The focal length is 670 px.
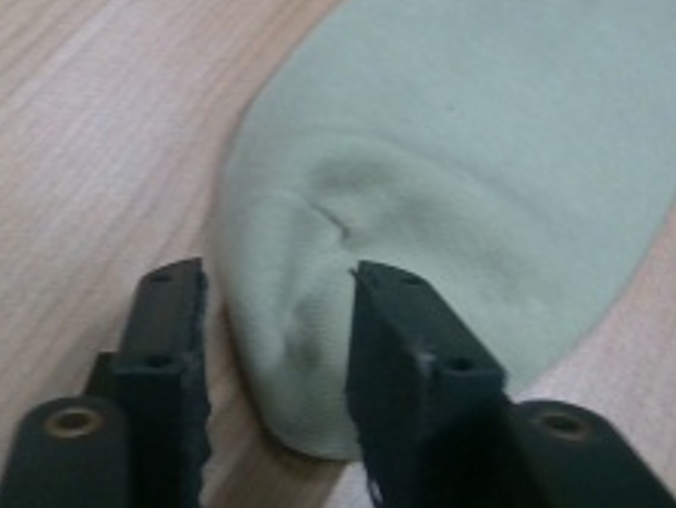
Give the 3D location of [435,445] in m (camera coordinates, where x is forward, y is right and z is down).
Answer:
(0.074, 0.010, 0.021)

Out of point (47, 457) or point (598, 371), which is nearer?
point (47, 457)

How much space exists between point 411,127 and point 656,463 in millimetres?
76

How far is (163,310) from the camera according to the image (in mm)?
81

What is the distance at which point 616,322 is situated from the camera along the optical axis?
0.439 feet

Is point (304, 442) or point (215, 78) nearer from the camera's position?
point (304, 442)

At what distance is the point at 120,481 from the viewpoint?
57 mm

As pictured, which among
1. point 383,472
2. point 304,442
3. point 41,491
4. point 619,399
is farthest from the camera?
point 619,399

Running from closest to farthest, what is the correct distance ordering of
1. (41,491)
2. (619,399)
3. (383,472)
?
(41,491)
(383,472)
(619,399)

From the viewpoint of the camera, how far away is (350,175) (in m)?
0.127

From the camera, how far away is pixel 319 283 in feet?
0.363

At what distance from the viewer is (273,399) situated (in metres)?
0.104

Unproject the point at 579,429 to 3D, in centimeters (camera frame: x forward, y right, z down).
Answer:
(7.2, 2.4, 1.8)

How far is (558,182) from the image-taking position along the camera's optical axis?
14.3 cm

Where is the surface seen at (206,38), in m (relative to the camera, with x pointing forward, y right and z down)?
(0.138, -0.028, -0.045)

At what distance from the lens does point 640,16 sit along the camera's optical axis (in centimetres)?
16.9

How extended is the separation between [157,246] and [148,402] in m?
0.051

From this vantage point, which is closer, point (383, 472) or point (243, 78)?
point (383, 472)

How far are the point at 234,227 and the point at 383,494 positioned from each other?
0.055 m

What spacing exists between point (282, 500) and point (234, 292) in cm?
3.5

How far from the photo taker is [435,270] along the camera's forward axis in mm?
128

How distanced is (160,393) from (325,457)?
0.149 ft

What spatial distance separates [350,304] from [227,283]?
0.022 meters
